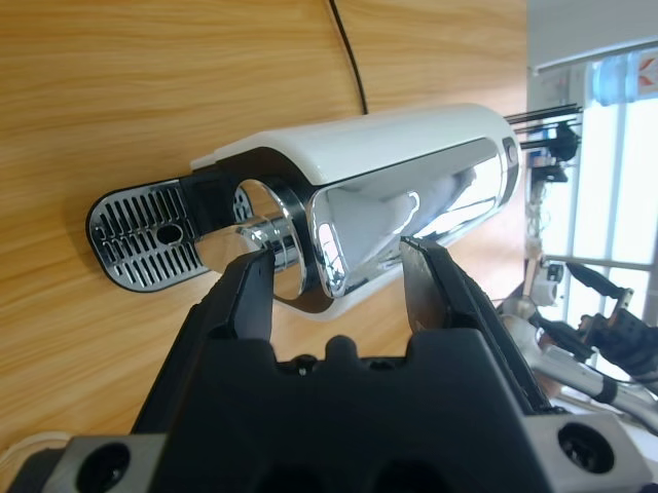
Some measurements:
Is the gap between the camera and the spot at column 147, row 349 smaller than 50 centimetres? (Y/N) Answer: Y
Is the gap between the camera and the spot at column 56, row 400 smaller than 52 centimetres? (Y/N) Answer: Y
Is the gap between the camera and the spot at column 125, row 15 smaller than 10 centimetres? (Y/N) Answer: N
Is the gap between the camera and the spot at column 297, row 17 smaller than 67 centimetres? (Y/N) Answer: Y
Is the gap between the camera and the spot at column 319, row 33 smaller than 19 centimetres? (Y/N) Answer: N
